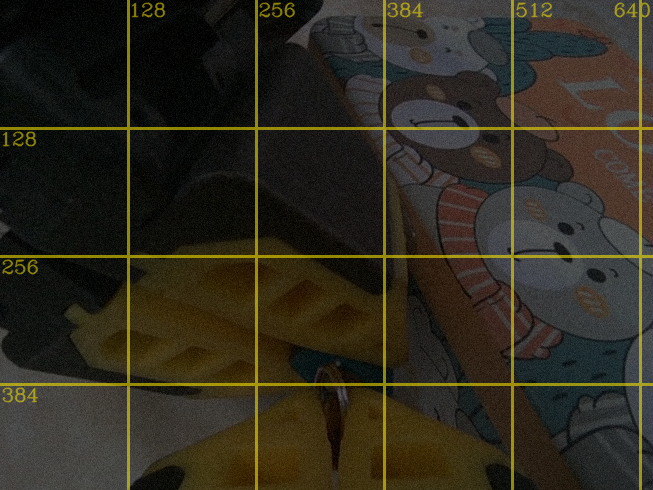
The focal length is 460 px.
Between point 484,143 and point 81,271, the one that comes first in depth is point 81,271.
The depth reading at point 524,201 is 11 cm.
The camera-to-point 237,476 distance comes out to 7 cm.
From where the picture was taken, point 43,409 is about 13 cm away.
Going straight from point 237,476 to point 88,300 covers 3 cm.
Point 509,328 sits 9 cm from the camera.
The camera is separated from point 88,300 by 6 cm.
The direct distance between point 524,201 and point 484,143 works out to 2 cm.
